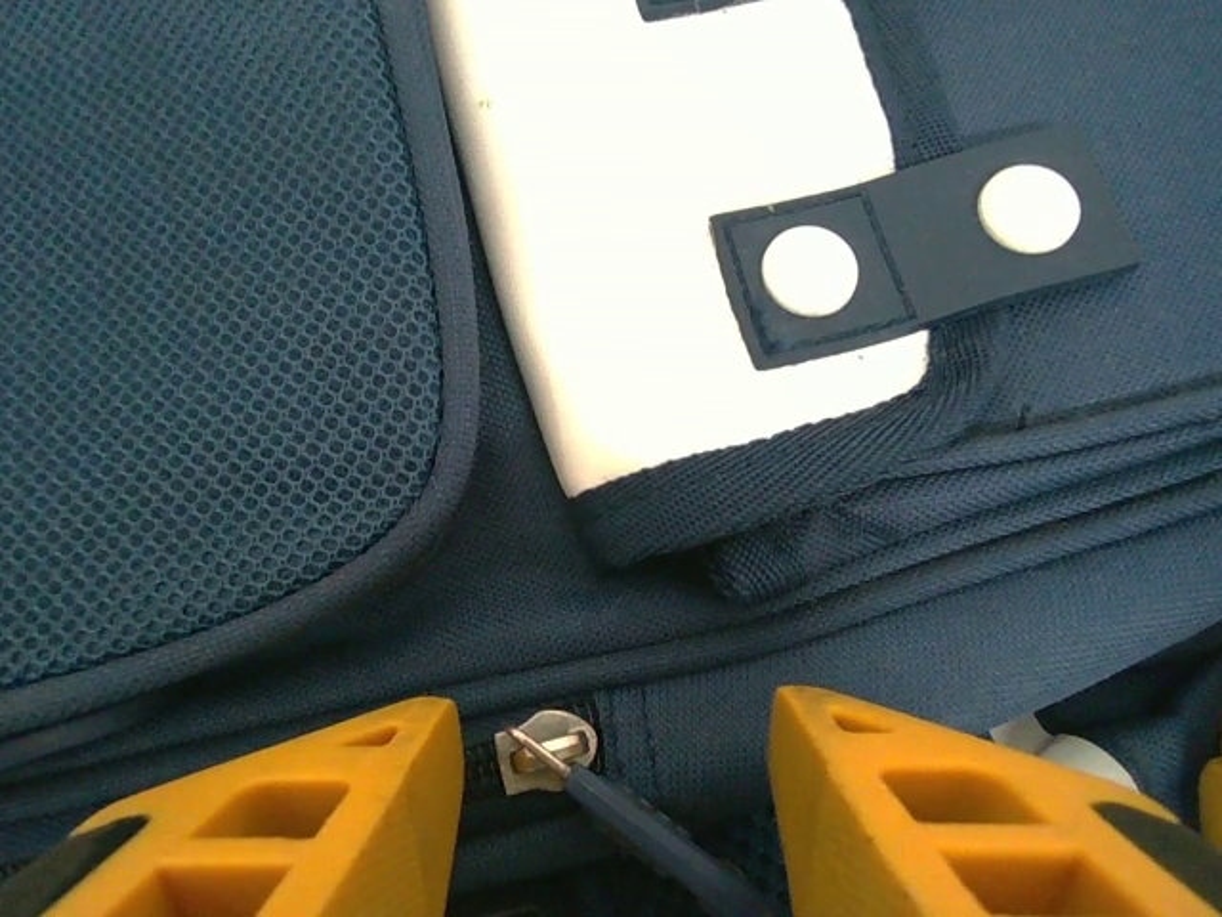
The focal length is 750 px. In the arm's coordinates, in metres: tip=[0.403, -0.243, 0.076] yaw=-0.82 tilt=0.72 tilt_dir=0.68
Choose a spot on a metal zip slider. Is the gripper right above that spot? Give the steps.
Metal zip slider: at (550, 742)
Where the gripper would land: (605, 719)
Offset right in the picture ≈ -0.008 m
Offset up in the picture ≈ -0.004 m
Picture right, in the arm's axes = (cos(yaw), sin(yaw)) = (cos(-0.82), sin(-0.82)) = (0.682, -0.731)
Picture up, in the arm's axes = (-sin(yaw), cos(yaw)) = (0.731, 0.682)
Move = offset right · picture right + offset up · picture up = -0.008 · (0.682, -0.731) + (-0.004) · (0.731, 0.682) = (-0.008, 0.003) m
Goal = tip + move = (0.403, -0.243) + (-0.008, 0.003) = (0.395, -0.240) m
Distance to move = √((-0.008)² + 0.003²) = 0.009 m
Lined up (within 0.02 m)? 0.009 < 0.02, so yes
